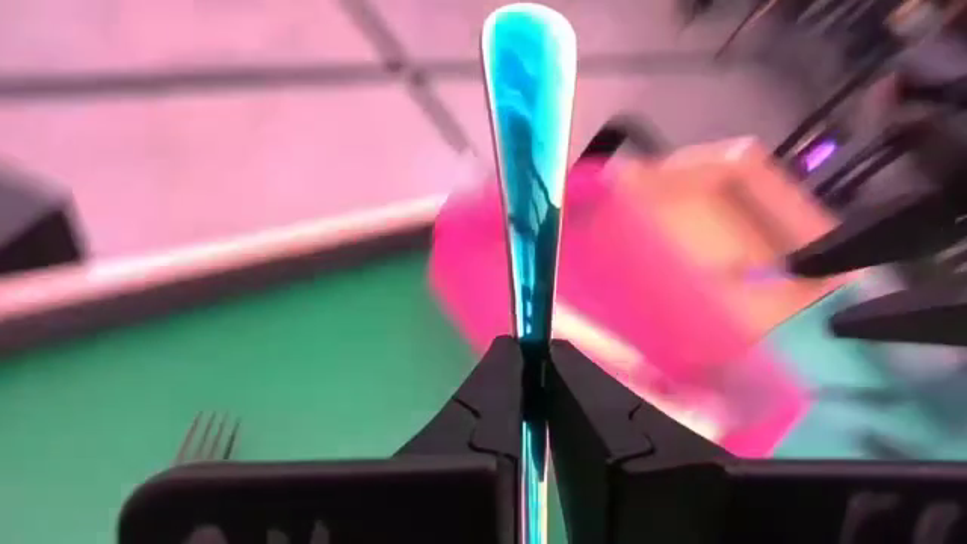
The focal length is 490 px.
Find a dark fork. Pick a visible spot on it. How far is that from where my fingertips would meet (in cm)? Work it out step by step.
Where the fingertips would meet: pixel (533, 362), depth ≈ 11.0 cm
Dark fork: pixel (206, 448), depth ≈ 24.7 cm
Ahead = object depth - fingertip depth = 24.7 - 11.0 = 13.7 cm
Right of the fingertips ≈ -15.4 cm
Down from the fingertips ≈ 6.8 cm
Distance = √(ahead² + right² + down²) = √(13.7² + (-15.4)² + 6.8²) = 21.7 cm
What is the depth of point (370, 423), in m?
0.293
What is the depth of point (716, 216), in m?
0.593
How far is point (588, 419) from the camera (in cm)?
6.9
